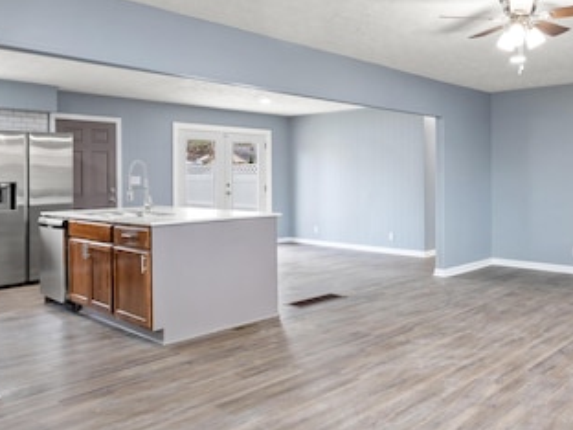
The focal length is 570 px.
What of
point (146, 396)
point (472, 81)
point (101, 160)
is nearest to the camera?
point (146, 396)

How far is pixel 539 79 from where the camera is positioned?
21.6 ft

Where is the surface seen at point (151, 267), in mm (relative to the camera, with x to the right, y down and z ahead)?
(-986, 383, 4436)

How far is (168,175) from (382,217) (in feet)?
11.7

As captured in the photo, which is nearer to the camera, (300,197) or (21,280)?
(21,280)

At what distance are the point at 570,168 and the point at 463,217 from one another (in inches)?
59.6

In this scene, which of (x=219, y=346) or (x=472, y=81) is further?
(x=472, y=81)

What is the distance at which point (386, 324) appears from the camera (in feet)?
15.9

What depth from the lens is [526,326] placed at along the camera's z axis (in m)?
4.63

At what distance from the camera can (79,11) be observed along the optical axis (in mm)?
3785

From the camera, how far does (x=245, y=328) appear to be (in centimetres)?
490

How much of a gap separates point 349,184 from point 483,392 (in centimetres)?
678

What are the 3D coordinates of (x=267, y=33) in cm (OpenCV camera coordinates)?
(-15, -153, 473)

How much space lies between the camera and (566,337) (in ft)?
14.0

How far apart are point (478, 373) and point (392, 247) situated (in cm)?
569

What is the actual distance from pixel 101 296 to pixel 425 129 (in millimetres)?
5439

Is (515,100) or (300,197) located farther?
(300,197)

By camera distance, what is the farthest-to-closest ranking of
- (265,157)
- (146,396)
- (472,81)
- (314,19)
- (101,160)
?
(265,157) → (101,160) → (472,81) → (314,19) → (146,396)

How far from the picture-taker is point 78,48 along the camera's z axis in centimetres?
378

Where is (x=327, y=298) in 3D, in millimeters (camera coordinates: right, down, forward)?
(456, 864, 5956)

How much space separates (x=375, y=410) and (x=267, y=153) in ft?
26.1

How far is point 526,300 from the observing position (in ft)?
18.2

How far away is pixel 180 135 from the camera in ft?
31.5
